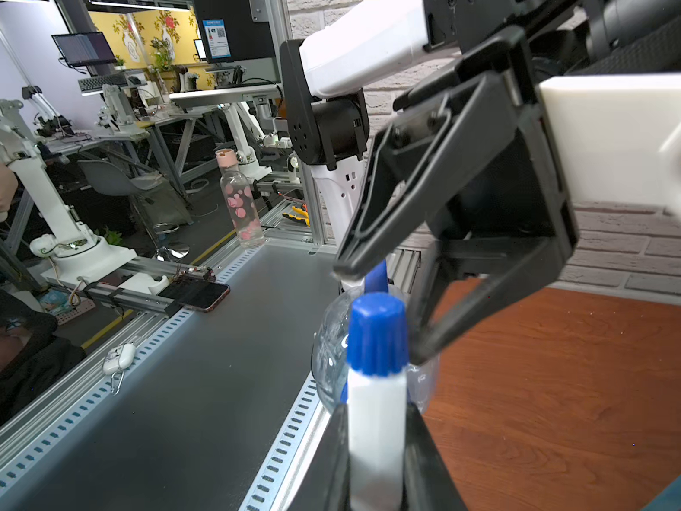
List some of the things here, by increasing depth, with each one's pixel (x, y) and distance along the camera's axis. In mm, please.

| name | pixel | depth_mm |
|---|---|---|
| black smartphone | [195, 294] | 712 |
| clear plastic bottle | [236, 189] | 788 |

